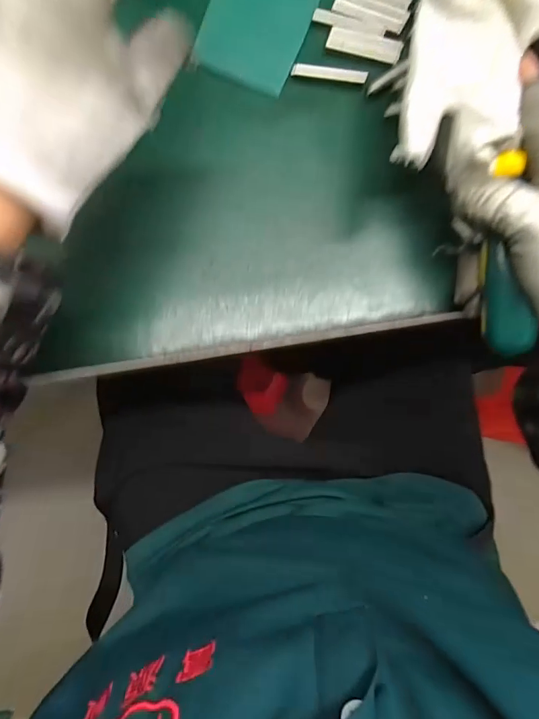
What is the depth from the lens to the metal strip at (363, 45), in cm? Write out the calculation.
Edges: (328, 36), (399, 54)
True size parallel to the image plane ≈ 4.9 cm
Size in pixels = √((399 − 328)² + (54 − 36)²) = 73 px
Focal length ≈ 410 px
Distance = focal length × true size / size in pixels = 410 × 4.9 / 73 = 27.5 cm
